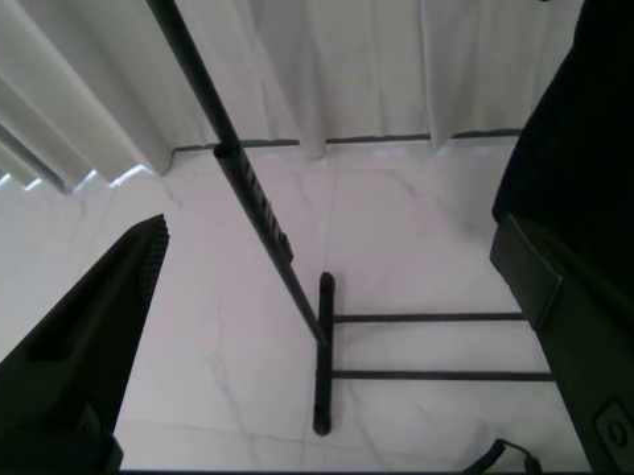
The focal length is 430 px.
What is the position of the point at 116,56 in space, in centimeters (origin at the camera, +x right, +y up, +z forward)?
(-56.6, 51.4, 118.0)

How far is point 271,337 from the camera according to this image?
3.668 ft

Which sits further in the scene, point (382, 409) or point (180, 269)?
point (180, 269)

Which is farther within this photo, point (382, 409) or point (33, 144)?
point (33, 144)

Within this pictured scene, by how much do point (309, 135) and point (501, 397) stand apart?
0.878 metres

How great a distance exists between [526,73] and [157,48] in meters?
0.997

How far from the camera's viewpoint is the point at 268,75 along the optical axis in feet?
3.812

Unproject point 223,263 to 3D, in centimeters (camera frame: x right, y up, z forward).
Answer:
(-27.6, -7.7, 125.6)

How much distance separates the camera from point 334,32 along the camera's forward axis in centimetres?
107.9

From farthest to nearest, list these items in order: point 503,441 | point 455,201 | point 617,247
1. point 455,201
2. point 503,441
3. point 617,247

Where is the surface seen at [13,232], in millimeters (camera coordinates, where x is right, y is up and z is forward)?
(-1077, 17, 1459)

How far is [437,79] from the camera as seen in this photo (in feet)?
3.776

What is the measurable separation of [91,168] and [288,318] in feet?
3.133

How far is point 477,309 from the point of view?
1072mm

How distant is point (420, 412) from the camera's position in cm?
97.2

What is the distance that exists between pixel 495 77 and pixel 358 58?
0.375 meters

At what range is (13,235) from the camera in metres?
1.455

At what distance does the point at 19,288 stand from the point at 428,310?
4.180ft

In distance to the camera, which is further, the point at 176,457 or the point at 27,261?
the point at 27,261

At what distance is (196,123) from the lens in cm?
141.5

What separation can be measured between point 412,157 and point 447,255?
350 mm

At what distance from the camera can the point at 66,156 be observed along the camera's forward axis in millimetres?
1437

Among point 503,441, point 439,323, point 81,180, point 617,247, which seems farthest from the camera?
point 81,180
